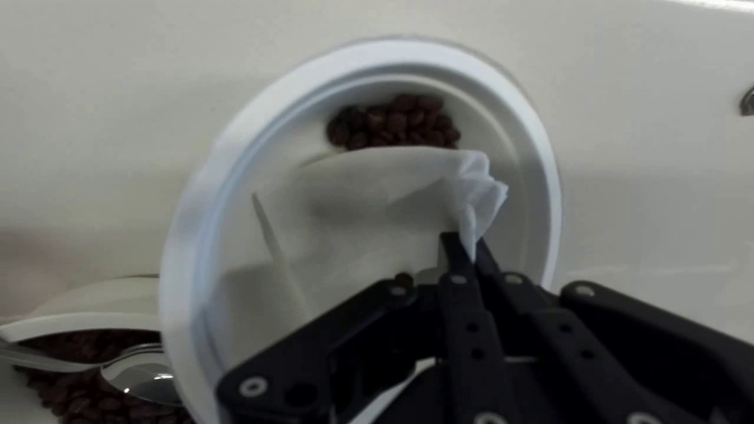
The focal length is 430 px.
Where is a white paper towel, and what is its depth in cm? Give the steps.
Location: (357, 214)
Edge pixels: (272, 253), (490, 176)
Size in pixels = √((490 - 272)² + (253 - 176)²) = 231 px
Physical size ≈ 9.4 cm
Depth = focal length × physical size / size in pixels = 430 × 9.4 / 231 = 17.5 cm
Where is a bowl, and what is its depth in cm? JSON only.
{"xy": [228, 310], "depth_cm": 17.8}
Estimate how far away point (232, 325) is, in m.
0.179
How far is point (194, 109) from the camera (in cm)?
16.6
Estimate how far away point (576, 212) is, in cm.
24.4
